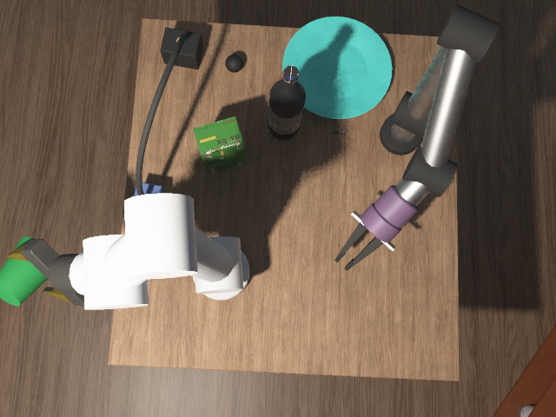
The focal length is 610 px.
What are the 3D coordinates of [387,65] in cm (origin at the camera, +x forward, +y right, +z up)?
(148.7, 26.7, 34.7)

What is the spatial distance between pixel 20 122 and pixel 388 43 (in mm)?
1462

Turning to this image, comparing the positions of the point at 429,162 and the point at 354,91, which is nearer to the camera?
the point at 429,162

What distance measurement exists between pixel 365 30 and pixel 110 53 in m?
1.22

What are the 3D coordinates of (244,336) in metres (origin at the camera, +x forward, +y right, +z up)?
(1.367, -0.075, -0.286)

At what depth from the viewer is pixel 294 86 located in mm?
1207

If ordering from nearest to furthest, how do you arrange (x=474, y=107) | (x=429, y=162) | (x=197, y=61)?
(x=429, y=162) → (x=197, y=61) → (x=474, y=107)

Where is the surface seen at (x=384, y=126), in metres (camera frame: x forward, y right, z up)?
(1.441, 0.250, 0.193)

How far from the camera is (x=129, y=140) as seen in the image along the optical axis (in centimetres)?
229.4

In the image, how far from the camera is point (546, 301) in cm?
223.3

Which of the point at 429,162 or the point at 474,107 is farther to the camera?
the point at 474,107

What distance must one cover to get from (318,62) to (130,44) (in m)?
1.13

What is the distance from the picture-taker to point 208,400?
2.12 meters

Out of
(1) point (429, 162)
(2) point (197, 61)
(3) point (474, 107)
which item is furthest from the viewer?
(3) point (474, 107)

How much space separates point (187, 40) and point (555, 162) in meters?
1.58

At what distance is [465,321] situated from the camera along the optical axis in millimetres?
2207

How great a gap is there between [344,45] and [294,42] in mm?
127

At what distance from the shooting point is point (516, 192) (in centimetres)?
231.1

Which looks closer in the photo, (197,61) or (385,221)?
(385,221)

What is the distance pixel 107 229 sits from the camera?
87.57 inches

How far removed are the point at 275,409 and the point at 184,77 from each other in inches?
47.94

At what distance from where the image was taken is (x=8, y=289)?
1073 mm

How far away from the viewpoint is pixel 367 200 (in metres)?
1.44
